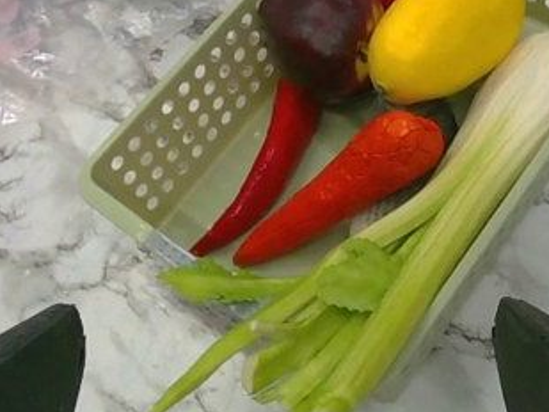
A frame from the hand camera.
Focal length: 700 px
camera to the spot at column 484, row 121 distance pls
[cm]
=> 37.3
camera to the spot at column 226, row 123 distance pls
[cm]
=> 46.4
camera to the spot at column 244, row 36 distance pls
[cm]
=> 43.9
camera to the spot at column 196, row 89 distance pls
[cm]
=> 42.9
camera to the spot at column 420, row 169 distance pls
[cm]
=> 36.4
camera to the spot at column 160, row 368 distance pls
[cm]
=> 41.7
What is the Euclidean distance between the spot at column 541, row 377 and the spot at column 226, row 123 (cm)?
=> 36.7
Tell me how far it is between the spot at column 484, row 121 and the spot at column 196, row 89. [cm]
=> 17.2
